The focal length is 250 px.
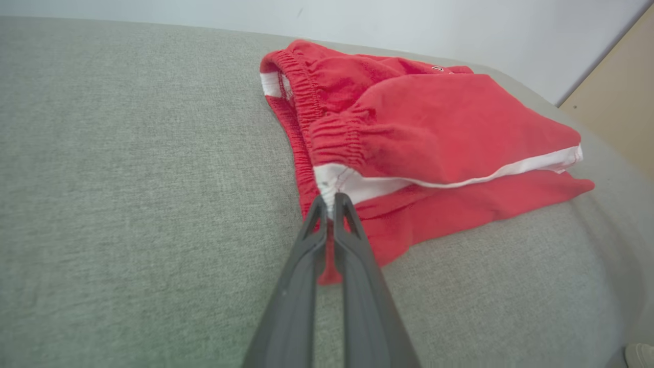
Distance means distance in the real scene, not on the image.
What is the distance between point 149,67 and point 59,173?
12.2 cm

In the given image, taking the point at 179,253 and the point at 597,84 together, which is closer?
the point at 179,253

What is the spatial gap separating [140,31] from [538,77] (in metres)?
1.196

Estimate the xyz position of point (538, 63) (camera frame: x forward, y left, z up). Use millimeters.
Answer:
(824, -732, 461)

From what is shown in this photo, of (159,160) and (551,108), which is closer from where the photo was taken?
(159,160)

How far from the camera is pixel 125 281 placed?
108 mm

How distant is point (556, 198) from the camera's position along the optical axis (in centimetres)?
24.1

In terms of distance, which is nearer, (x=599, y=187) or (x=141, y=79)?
(x=141, y=79)

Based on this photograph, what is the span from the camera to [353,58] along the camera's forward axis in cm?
20.4

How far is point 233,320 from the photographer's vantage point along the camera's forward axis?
4.44 inches

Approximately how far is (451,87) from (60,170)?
0.273 meters

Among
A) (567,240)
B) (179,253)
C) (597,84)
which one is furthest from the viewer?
(597,84)

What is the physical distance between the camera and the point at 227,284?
119 mm

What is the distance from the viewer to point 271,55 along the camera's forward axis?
0.574 ft

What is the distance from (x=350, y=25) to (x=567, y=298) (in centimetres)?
60.9

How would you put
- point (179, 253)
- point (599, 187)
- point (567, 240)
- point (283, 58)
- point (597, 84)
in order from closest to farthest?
point (179, 253), point (283, 58), point (567, 240), point (599, 187), point (597, 84)

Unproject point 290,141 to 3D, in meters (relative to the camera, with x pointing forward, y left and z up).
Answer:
(0.178, 0.026, 0.039)

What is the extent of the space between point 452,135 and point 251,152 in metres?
0.147

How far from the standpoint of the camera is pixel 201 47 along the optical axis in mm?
247

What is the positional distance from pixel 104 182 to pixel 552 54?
1227 millimetres

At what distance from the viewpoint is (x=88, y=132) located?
0.481ft

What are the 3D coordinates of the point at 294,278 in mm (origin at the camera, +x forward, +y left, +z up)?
(69, 9, -23)

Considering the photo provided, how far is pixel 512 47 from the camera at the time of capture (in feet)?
2.437
